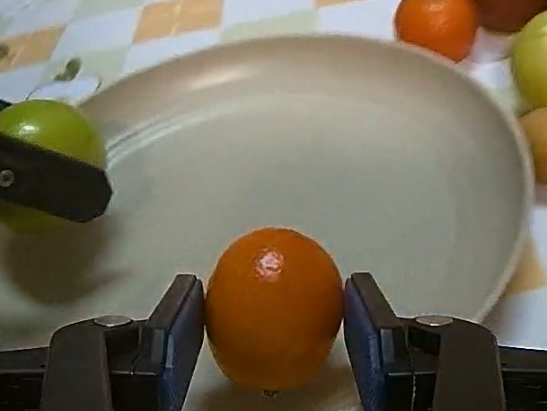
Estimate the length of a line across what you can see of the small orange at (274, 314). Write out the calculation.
Actual span ≈ 3.7 cm
Endpoints: (274, 227), (274, 394)
Span in the image = 394 − 227 = 167 px
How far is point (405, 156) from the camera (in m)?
0.236
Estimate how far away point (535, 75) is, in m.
0.224
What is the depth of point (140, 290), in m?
0.213
